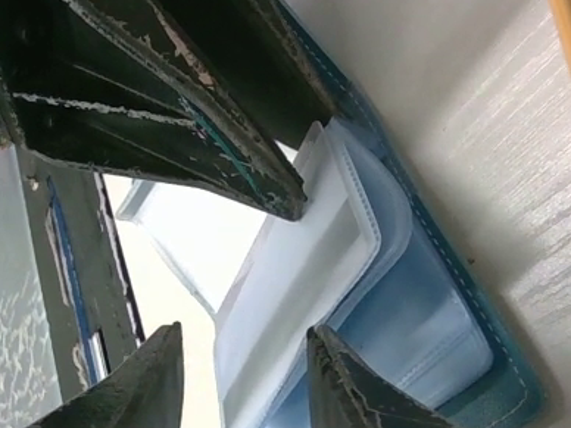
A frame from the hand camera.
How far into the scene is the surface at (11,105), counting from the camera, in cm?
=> The depth is 16.3 centimeters.
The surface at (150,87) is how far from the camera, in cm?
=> Its depth is about 15.9 centimeters.
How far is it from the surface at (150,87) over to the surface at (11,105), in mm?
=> It comes to 38 millimeters.
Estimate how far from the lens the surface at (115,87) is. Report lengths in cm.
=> The depth is 16.3 centimeters.
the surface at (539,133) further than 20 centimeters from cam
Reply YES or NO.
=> NO.
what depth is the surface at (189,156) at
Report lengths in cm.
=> About 17.1 centimeters from the camera.
